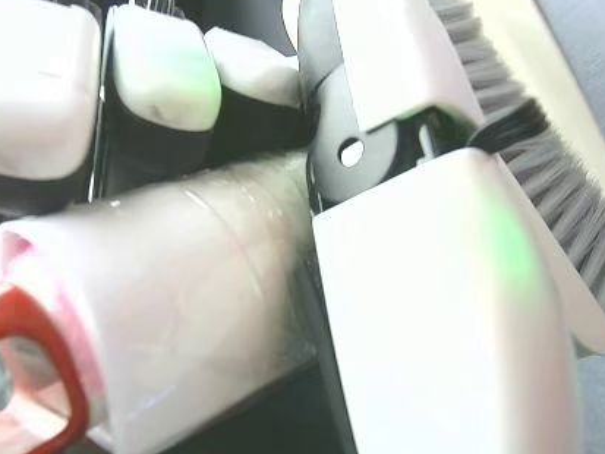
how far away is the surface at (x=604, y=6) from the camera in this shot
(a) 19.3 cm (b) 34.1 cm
(a)
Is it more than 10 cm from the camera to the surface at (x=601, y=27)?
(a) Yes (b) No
(a)
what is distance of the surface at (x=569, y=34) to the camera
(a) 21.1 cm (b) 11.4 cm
(a)
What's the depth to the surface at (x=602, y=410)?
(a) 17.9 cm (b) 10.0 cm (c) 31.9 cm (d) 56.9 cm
(c)
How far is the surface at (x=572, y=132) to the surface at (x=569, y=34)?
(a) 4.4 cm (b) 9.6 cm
(a)
